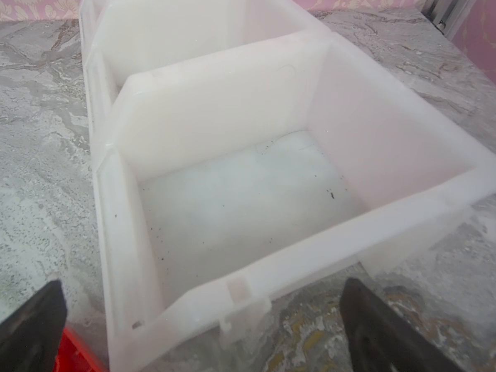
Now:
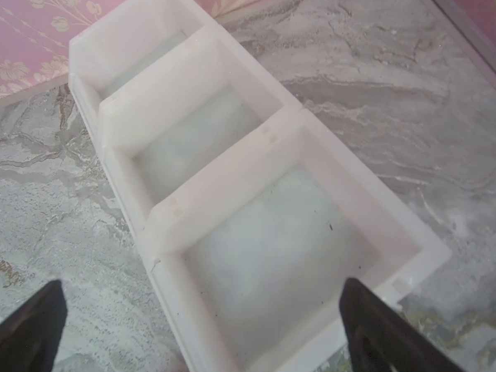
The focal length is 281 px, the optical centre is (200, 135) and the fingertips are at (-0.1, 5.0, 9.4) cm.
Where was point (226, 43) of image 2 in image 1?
out of view
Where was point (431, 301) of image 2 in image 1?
[455, 307]
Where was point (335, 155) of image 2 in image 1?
[368, 75]
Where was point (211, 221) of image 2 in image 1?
[189, 152]
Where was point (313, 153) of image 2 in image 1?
[331, 96]
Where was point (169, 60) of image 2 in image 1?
out of view
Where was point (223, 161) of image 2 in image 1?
[229, 53]
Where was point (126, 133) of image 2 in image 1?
[122, 42]
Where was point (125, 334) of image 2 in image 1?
[30, 256]
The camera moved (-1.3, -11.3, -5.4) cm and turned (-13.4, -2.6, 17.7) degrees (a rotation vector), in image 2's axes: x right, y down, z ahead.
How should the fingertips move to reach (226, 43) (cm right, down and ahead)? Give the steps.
In image 1: out of view, so can't triangulate
Estimated depth ≈ 26.9 cm
Right of the camera ≈ 2.5 cm
Down from the camera ≈ -8.3 cm
Offset = (right, down, depth) − fingertips = (2.5, -8.3, 26.9) − (-0.1, 5.0, 9.4) = (2.6, -13.3, 17.5) cm
Would the fingertips close on that exact spot? no
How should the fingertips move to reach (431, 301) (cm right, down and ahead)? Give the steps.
In image 1: (455, 307)
Lens distortion: small
With the camera's turn undone = (455, 307) rotated by (13.4, 2.6, -17.7) degrees = (488, 152)
Disparity in y = 152 − 301 = -149 px
Pixels from centre = 152 − 135 = 17 px
Depth = (focal length × move down − pixels from centre × move ahead) / disparity = (281 × (-11.3) − 17 × (-5.4)) / (-149) = (-3175.3 − (-91.8)) / (-149) = -3083.5 / (-149) = 20.7 cm
Right of the camera ≈ 17.1 cm
Down from the camera ≈ 11.5 cm
Offset = (right, down, depth) − fingertips = (17.1, 11.5, 20.7) − (-0.1, 5.0, 9.4) = (17.2, 6.5, 11.3) cm
Would the fingertips close on that exact spot? no
